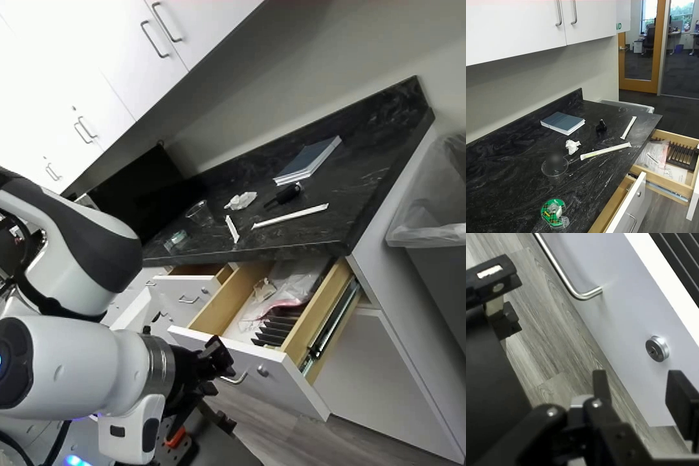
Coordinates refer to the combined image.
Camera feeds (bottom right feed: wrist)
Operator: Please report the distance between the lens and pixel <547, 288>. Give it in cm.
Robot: 115.7 cm from the camera.
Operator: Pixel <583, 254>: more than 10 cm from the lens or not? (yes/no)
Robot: Yes
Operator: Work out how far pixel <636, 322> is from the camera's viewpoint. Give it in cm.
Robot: Roughly 30.5 cm from the viewpoint.
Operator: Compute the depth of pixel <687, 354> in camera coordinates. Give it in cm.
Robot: Pixel <687, 354> sits about 26.0 cm away.
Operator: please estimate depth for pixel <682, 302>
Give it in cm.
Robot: Looks like 24.8 cm.
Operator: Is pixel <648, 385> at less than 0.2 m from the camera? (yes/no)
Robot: No
